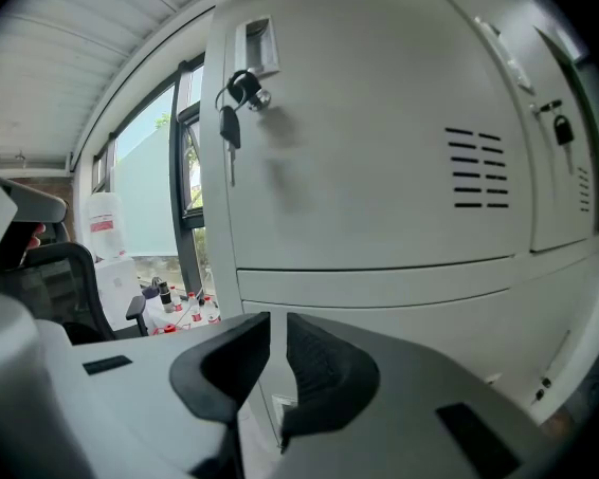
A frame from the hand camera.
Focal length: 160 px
From the look of it, the key near <233, 121> is 3.1 inches from the camera.
Between pixel <209, 173> and the closed locker door near <368, 151>, the one that comes first in depth is the closed locker door near <368, 151>.
Straight-line distance, pixel <209, 173> to the closed locker door near <368, 151>: 5.0 inches.
The direct distance between pixel <352, 315> and the key near <233, 121> works out to 6.2 inches.
In this photo, of pixel <219, 171> and pixel <249, 90>, the one closer to the camera is pixel <249, 90>.
